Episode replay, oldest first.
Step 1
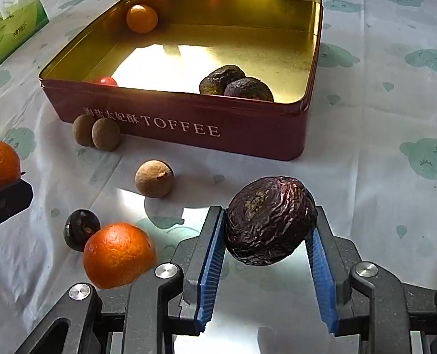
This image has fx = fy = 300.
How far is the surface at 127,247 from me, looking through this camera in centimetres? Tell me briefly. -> About 14.1 cm.
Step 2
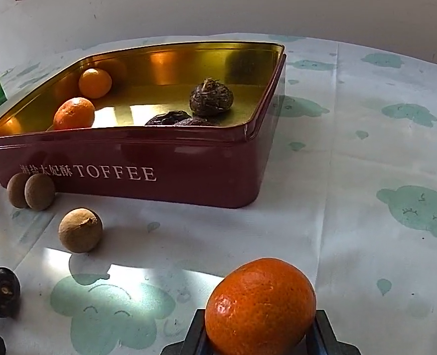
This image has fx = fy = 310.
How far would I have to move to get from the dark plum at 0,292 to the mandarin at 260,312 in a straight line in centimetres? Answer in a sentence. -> It comes to 13.6 cm.
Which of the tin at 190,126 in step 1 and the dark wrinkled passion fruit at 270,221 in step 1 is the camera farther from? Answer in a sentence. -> The more distant is the tin.
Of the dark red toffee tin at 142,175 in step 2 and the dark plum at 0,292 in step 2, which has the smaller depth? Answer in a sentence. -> That's the dark plum.
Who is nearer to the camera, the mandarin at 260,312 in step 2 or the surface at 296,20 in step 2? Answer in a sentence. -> The mandarin at 260,312 in step 2 is in front.
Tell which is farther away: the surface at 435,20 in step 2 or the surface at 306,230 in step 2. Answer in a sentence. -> The surface at 435,20 in step 2 is more distant.
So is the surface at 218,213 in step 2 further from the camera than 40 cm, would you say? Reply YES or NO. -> NO
